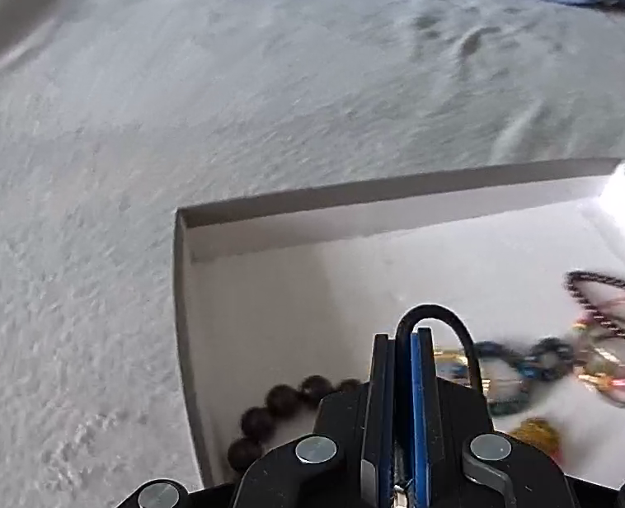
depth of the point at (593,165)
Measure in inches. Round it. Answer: About 12 inches
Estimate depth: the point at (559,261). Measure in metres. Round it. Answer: About 0.28 metres
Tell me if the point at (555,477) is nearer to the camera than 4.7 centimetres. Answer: Nope
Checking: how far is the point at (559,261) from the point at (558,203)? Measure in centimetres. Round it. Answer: About 5 centimetres
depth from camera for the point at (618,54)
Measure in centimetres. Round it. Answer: About 55 centimetres
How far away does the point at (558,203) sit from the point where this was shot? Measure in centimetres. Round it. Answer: About 31 centimetres
